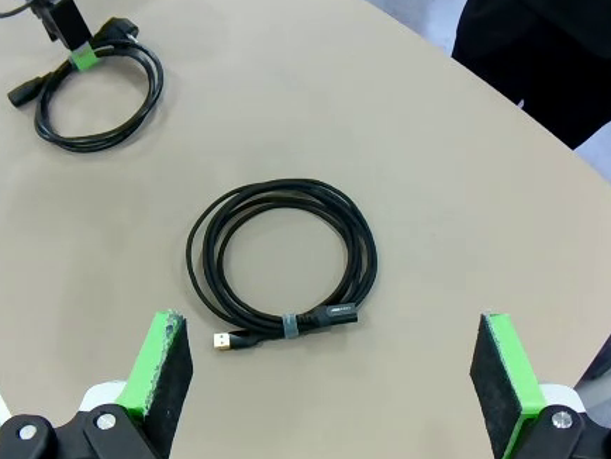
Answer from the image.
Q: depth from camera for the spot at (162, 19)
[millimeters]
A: 604 mm
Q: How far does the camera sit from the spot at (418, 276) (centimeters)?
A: 43.6 cm
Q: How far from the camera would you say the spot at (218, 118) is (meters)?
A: 0.517 m
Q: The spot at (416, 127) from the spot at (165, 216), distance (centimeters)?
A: 27.0 cm
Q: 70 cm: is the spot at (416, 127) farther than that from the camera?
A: Nope
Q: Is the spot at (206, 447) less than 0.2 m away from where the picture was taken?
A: Nope
